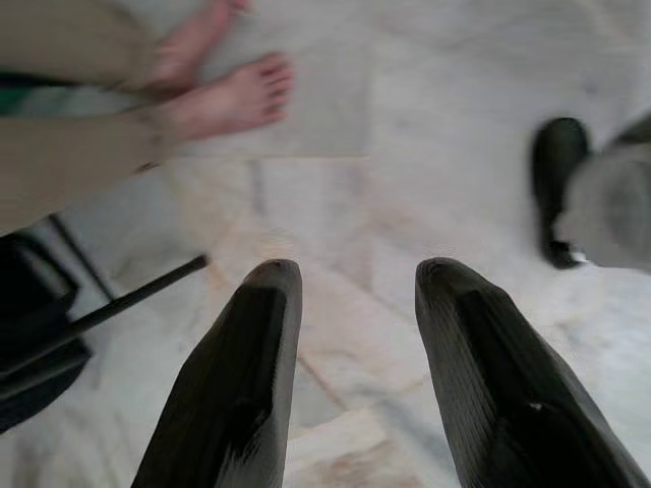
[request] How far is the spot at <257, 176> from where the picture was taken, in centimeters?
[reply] Depth: 69 centimeters.
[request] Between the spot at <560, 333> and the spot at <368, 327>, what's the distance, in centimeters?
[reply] Straight line: 28 centimeters.
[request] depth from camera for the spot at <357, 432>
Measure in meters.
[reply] It's roughly 0.74 meters from the lens.
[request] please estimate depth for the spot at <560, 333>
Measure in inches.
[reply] Approximately 23 inches.
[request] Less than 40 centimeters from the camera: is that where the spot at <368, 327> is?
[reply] No.
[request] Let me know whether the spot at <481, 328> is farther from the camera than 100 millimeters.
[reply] No.
